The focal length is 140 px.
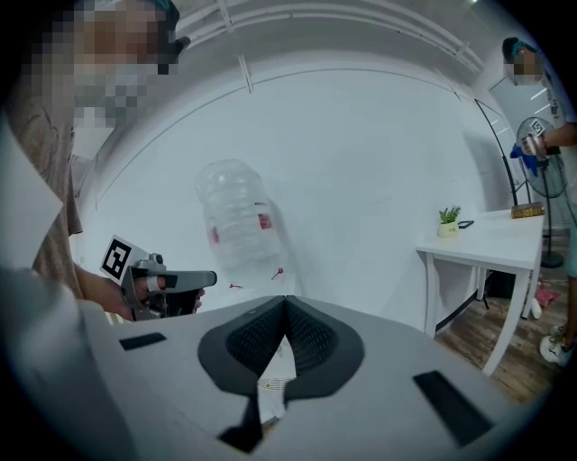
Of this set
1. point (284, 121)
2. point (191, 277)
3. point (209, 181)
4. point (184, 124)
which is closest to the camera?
point (191, 277)

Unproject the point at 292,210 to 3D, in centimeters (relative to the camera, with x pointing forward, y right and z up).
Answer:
(67.7, 2.2, 9.3)

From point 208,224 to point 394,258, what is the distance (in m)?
0.91

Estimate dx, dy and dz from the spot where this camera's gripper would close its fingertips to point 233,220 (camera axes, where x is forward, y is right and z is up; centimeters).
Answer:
(33.5, -18.0, 8.2)

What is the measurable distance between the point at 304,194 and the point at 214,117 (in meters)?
0.89

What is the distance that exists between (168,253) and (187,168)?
1.927 ft

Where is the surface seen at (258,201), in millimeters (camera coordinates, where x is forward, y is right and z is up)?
(491, -111, 102)

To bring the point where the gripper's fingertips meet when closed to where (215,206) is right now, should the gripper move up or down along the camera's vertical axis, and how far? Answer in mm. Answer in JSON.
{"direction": "up", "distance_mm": 131}

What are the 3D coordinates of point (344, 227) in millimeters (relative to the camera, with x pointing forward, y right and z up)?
(651, 283, 7)

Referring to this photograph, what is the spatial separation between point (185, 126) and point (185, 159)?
354 mm

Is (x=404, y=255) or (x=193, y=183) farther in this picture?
(x=193, y=183)

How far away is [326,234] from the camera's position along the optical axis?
0.66 m

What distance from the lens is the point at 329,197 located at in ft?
2.17

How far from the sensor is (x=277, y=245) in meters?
0.52

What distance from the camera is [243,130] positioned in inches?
28.38

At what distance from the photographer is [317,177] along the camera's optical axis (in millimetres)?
671

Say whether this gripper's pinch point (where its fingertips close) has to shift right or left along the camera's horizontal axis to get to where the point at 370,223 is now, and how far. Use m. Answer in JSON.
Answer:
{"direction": "right", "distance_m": 0.429}

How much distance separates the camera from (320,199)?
2.186 feet

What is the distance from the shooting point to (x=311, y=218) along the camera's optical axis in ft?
2.19

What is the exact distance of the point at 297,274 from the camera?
66.3 cm

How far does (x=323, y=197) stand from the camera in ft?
2.18

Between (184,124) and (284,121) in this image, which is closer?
(284,121)

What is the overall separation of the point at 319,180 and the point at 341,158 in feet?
0.59

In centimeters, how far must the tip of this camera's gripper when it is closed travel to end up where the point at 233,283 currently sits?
46.1

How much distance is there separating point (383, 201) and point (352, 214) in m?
0.20

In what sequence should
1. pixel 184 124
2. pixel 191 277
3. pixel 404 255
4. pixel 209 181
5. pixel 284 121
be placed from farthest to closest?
pixel 184 124
pixel 284 121
pixel 404 255
pixel 209 181
pixel 191 277

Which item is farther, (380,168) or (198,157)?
(198,157)
